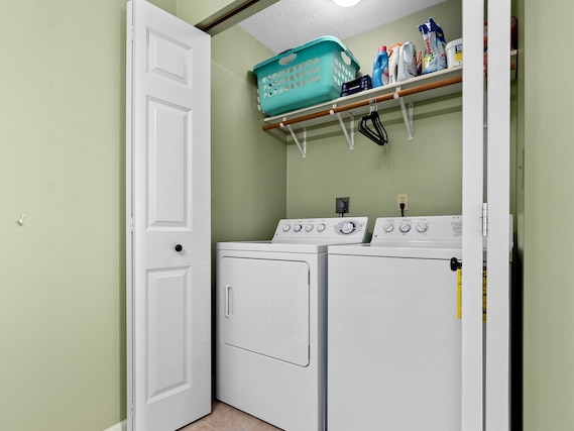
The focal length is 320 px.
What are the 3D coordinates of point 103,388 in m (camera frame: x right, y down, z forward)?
(-0.88, 0.83, 1.56)

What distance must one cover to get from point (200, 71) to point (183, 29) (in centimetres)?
22

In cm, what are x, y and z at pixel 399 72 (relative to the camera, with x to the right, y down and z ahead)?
(69, -87, 195)

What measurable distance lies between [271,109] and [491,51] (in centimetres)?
169

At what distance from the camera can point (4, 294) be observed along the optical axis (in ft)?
4.15

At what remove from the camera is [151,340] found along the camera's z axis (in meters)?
1.61

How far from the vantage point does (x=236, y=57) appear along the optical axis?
238cm

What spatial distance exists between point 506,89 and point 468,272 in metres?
0.52

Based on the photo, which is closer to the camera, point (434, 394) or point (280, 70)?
point (434, 394)

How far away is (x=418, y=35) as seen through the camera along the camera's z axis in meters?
2.20

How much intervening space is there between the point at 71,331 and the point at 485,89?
6.31ft

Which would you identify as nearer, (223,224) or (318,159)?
(223,224)

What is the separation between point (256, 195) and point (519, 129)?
1.69 metres

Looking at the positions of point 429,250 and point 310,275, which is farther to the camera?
point 310,275

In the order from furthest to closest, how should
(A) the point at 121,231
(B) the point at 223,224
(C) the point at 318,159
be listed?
(C) the point at 318,159 → (B) the point at 223,224 → (A) the point at 121,231

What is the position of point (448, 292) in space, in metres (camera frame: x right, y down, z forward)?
(0.64, 0.30, 1.26)

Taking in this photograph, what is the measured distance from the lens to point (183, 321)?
5.76ft

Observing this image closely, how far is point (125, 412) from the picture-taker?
164cm

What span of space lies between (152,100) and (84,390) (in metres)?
1.42

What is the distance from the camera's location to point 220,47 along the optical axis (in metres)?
2.25

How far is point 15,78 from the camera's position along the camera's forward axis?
1302 millimetres

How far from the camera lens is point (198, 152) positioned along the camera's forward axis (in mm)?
1837

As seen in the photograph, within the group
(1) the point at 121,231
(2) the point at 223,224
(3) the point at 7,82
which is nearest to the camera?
(3) the point at 7,82
